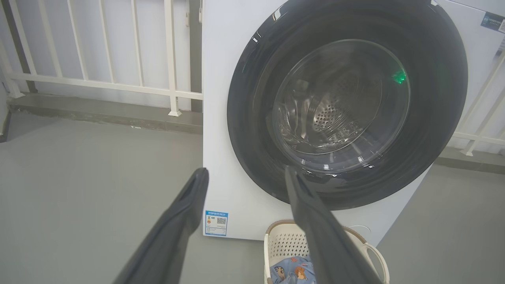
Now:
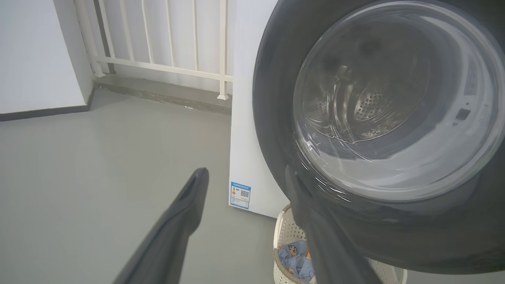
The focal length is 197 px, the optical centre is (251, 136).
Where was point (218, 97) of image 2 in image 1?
[170, 113]
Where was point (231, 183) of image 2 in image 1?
[205, 212]
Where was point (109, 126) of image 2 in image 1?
[34, 159]
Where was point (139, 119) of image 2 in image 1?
[74, 146]
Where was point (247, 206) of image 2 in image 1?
[224, 234]
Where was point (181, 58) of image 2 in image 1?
[123, 72]
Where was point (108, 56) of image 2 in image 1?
[27, 72]
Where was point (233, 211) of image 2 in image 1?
[210, 240]
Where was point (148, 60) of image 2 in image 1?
[81, 77]
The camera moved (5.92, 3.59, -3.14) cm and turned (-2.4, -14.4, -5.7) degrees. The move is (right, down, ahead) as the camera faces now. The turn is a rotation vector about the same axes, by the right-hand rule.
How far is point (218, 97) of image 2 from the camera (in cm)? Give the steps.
In image 1: (170, 113)
Lens distortion: small
Corrected for the turn = (170, 113) rotated by (2.4, 14.4, 5.7) degrees = (226, 101)
Parallax in x = 226 − 218 = 8 px, too small to triangulate
Depth ≈ 135.0 cm
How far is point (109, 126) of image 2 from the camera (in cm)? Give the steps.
In image 1: (34, 159)
Lens distortion: too large to triangulate
Depth ≈ 108.6 cm
